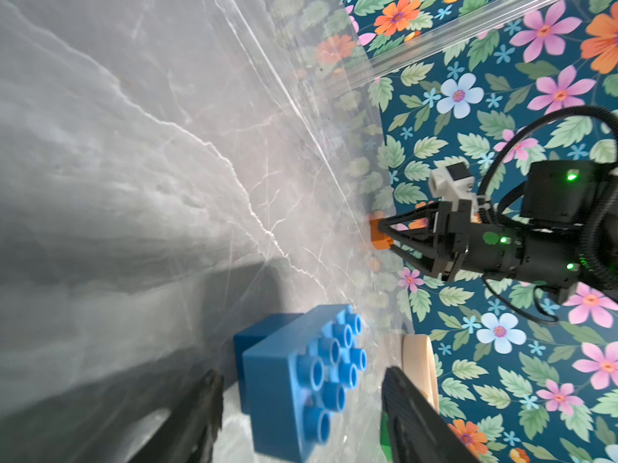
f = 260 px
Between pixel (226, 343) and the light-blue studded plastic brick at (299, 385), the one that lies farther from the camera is pixel (226, 343).
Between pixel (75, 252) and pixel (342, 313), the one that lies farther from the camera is pixel (342, 313).
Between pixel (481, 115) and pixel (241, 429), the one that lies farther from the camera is pixel (481, 115).
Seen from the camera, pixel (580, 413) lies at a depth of 52.9 centimeters.
